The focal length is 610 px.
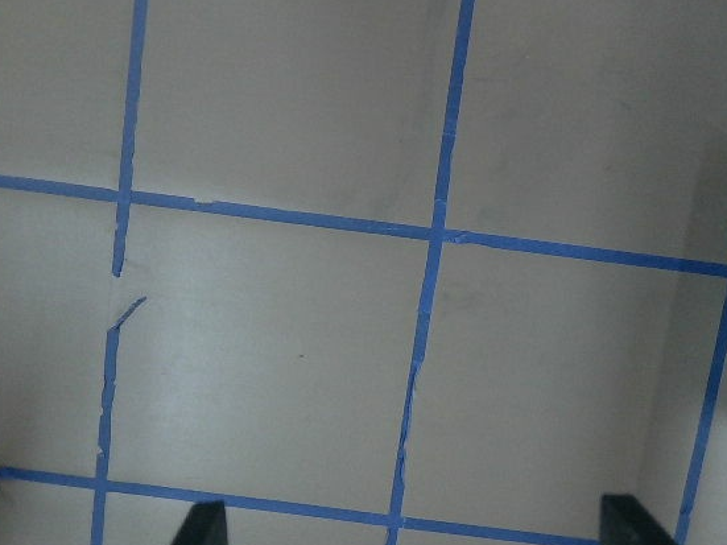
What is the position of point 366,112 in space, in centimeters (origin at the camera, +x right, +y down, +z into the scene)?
(0.2, -12.3, 47.1)

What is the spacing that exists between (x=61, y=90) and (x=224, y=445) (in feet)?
1.012

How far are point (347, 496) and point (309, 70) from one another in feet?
1.129

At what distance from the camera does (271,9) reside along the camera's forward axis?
0.465 meters

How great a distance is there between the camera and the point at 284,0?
0.464 meters

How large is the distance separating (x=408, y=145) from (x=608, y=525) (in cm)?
37.0

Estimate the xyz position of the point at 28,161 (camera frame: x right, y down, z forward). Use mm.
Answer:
(-263, -87, 481)

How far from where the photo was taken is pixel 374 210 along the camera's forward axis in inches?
18.86

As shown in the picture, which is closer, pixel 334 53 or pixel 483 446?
pixel 334 53

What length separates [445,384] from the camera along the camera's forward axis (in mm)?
493

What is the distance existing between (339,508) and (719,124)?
0.429 meters

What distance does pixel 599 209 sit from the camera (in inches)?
18.71

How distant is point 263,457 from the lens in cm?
50.3

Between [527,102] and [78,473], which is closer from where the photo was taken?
[527,102]

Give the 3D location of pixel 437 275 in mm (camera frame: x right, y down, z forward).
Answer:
(59, 2, 483)

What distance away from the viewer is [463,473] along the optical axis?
50.0 centimetres

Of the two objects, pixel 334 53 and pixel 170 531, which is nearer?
pixel 334 53

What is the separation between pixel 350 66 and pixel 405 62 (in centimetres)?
4.2

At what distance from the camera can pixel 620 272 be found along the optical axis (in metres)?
0.480

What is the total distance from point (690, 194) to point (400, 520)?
351 millimetres

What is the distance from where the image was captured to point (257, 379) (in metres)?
0.496
